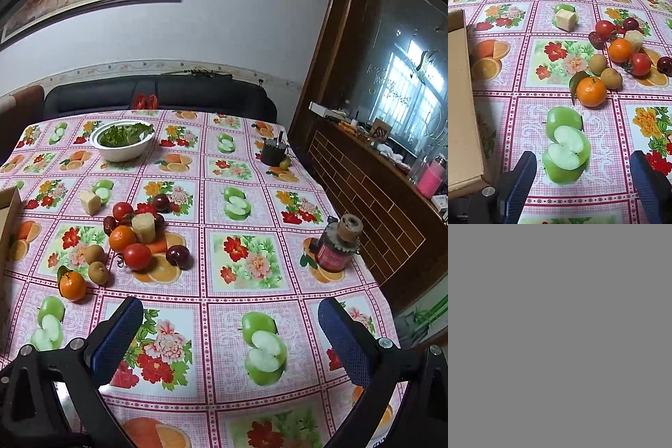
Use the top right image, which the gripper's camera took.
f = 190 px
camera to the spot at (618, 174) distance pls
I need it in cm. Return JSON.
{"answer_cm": 17.3}
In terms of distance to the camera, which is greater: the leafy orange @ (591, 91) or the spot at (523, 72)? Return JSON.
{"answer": "spot at (523, 72)"}
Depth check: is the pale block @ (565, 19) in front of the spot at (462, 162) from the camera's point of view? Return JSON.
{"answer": false}
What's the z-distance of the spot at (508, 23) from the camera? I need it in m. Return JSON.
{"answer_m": 0.299}
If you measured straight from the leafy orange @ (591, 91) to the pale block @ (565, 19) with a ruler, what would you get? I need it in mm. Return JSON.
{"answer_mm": 147}
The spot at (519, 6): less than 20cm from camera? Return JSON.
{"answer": false}
